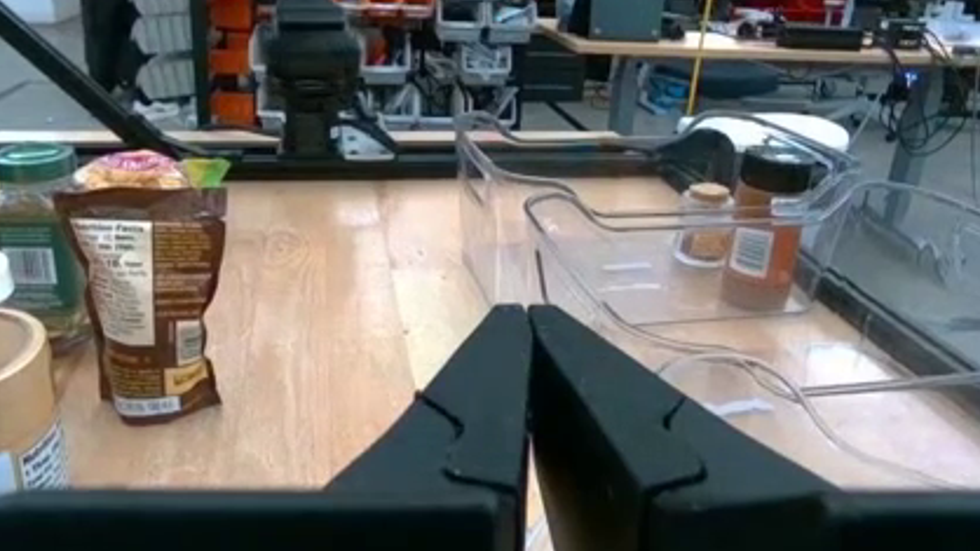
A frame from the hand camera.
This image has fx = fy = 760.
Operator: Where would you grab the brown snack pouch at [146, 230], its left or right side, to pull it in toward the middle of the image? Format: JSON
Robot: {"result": "right"}
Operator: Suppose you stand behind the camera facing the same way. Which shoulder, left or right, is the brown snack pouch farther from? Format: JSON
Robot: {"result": "right"}
